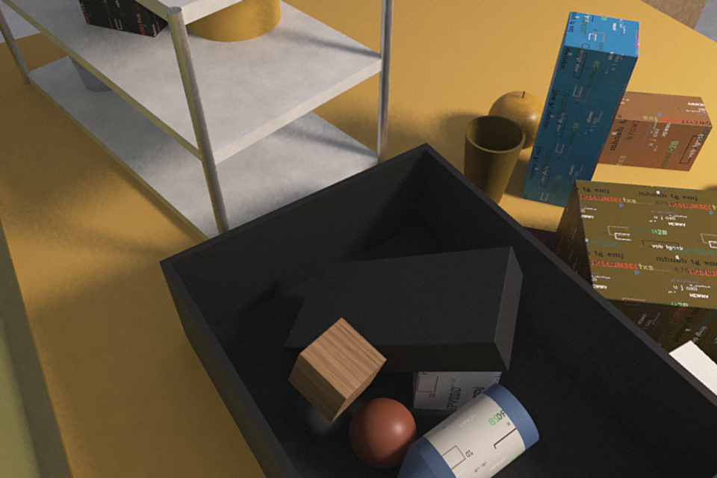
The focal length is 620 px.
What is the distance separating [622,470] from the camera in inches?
21.63

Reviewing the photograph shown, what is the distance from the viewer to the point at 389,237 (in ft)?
2.388

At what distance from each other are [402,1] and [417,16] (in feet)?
0.180

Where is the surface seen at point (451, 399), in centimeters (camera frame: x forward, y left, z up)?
(57.0, -8.5, -14.6)

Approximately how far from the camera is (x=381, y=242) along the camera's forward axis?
725 mm

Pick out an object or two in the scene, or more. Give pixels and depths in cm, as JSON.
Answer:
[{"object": "box", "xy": [580, 104], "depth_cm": 66.3}]

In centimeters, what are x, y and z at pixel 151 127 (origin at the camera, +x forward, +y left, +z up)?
(85.0, 28.1, 15.2)

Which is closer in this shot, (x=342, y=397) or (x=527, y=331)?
(x=342, y=397)

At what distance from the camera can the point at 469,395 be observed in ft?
1.849

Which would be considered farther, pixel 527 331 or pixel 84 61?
pixel 84 61

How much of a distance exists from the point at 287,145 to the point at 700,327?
523 millimetres

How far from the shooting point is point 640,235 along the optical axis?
613 millimetres

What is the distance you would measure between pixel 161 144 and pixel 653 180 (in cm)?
64.4

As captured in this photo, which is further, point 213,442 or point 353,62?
point 353,62

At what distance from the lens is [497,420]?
49.7 centimetres

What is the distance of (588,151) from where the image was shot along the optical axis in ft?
2.303

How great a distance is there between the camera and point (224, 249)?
0.581 metres

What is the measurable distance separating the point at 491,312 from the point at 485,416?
8.5 centimetres
